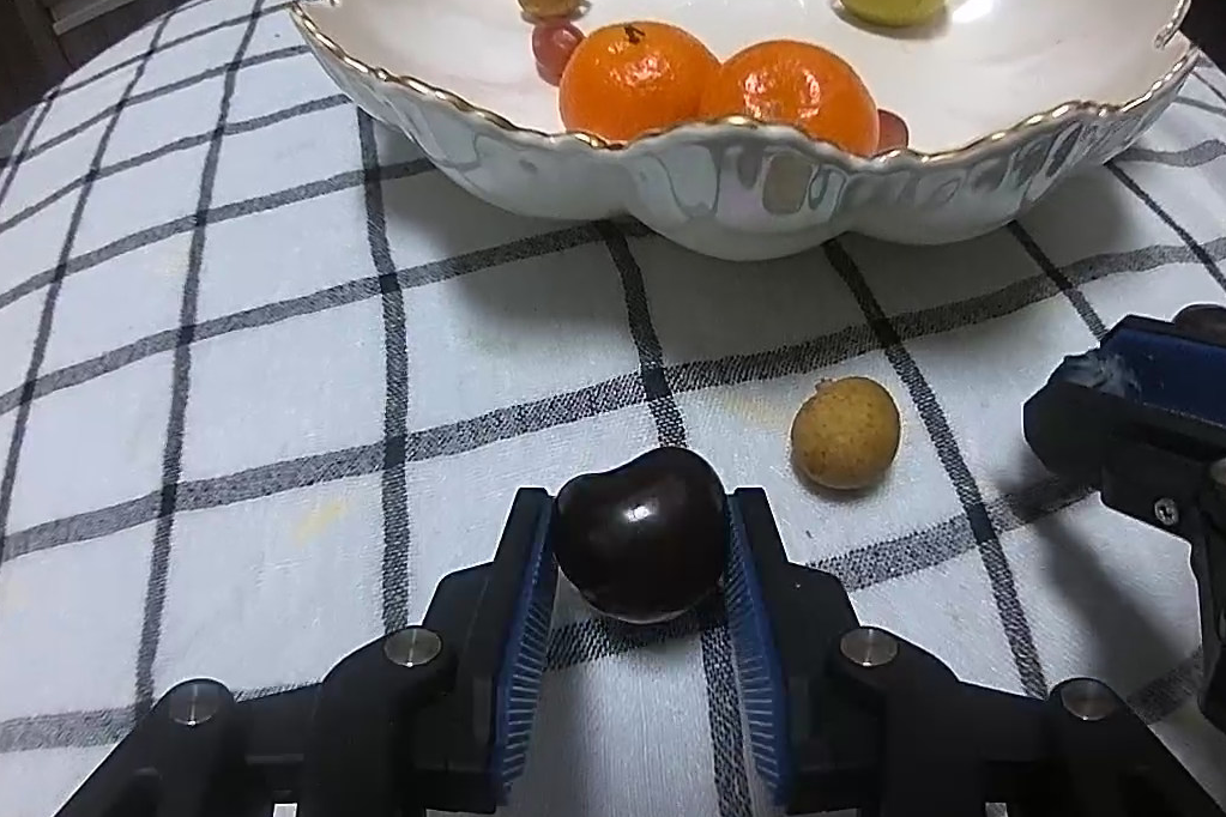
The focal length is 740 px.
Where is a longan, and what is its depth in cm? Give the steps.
Position in the image: (846, 434)
Endpoints: (846, 376), (846, 495)
Size in pixels = 495 − 376 = 119 px
True size ≈ 2.4 cm
Depth = focal length × true size / size in pixels = 740 × 2.4 / 119 = 14.9 cm
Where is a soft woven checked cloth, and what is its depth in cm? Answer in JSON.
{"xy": [169, 371], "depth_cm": 17.2}
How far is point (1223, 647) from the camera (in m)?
0.062
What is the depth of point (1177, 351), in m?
0.104
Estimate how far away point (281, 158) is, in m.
0.231
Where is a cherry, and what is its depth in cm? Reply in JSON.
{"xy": [639, 551], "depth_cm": 10.7}
